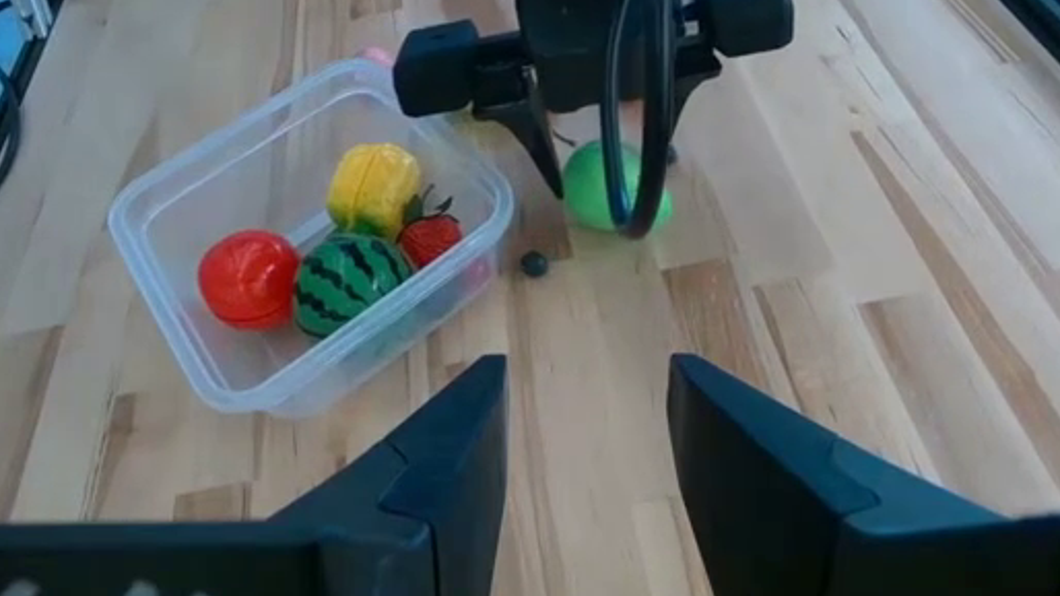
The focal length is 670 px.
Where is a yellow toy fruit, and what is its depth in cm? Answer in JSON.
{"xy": [376, 182], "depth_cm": 37.7}
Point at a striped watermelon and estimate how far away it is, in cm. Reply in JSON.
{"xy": [357, 267], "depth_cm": 33.5}
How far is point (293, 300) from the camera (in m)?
0.342
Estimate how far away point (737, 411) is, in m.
0.082
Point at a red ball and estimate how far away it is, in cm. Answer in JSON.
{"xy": [252, 262], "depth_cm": 34.4}
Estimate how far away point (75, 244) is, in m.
0.438
